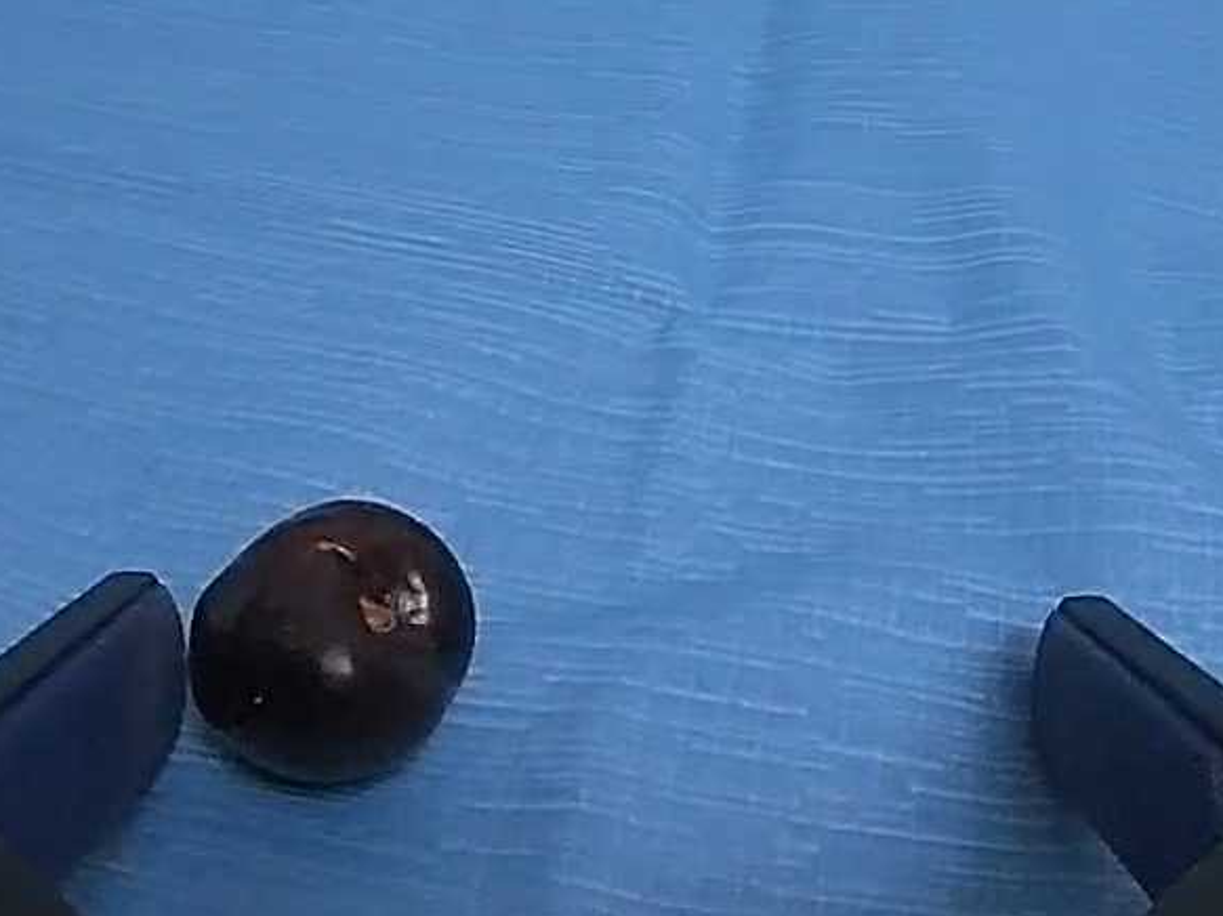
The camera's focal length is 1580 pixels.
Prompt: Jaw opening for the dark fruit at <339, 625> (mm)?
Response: The dark fruit at <339, 625>: about 29 millimetres.

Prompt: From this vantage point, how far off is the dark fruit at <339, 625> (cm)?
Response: 13.9 centimetres, roughly.

